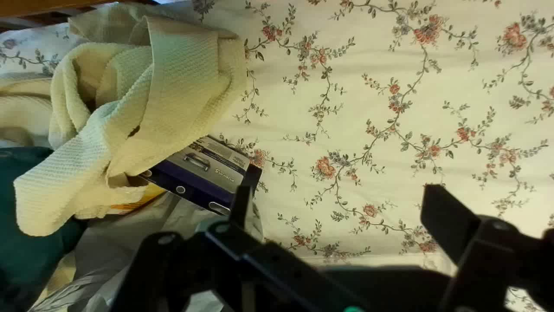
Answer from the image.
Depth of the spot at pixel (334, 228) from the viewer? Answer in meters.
0.553 meters
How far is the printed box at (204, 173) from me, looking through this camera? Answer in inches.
17.7 inches
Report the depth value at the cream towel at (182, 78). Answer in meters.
0.391 meters
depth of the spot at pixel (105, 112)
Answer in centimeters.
36.1 centimeters
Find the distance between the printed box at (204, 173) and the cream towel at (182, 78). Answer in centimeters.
13.4 centimeters
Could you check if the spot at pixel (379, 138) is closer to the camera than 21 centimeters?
no
